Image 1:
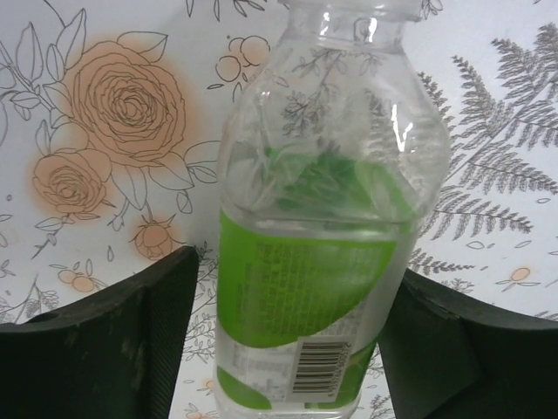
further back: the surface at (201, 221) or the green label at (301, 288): The surface at (201, 221).
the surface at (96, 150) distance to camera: 126 mm.
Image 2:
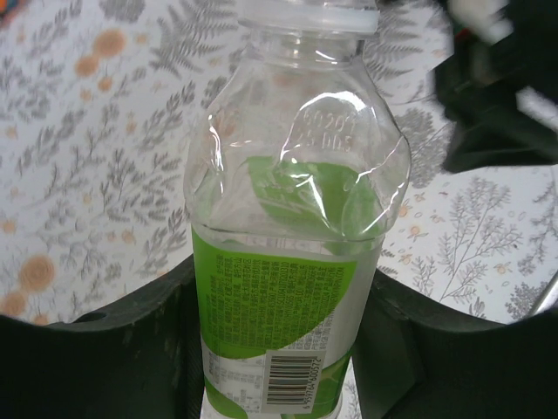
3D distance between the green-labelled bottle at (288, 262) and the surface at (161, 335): 34 mm.
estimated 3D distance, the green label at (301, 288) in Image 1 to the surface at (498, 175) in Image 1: 104 mm.
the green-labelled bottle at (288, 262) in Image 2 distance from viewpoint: 80 mm.
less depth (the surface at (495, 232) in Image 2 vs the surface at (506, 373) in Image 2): The surface at (506, 373) in Image 2.
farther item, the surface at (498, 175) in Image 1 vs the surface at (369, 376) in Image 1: The surface at (369, 376) in Image 1.
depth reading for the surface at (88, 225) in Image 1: 143 mm.
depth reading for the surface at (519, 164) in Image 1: 135 mm.
